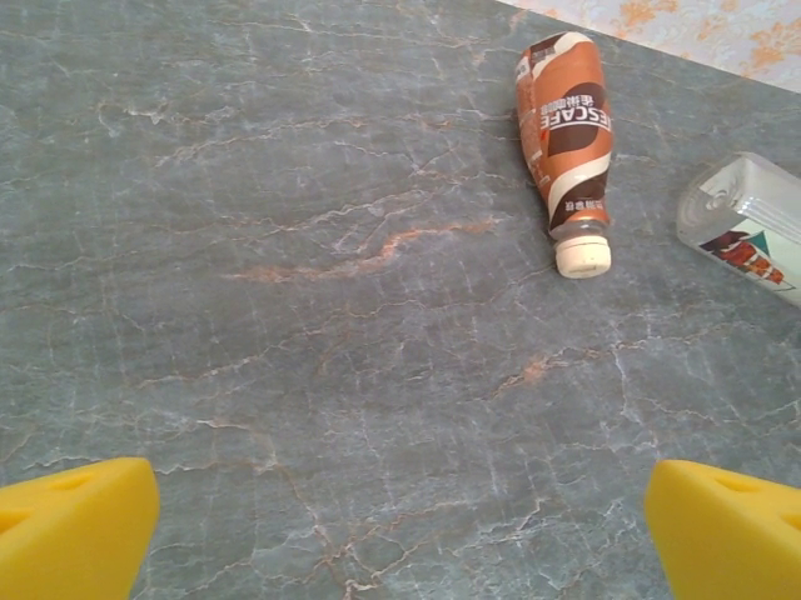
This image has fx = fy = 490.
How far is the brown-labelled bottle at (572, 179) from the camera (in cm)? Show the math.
True size: about 16.9 cm
Endpoints: (552, 35), (586, 277)
Size in pixels = sqrt((586 - 552)^2 + (277 - 35)^2) = 244 px
Depth = focal length * true size / size in pixels = 490 * 16.9 / 244 = 33.9 cm
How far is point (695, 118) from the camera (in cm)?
43.8
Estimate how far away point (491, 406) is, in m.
0.275
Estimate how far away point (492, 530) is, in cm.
24.8
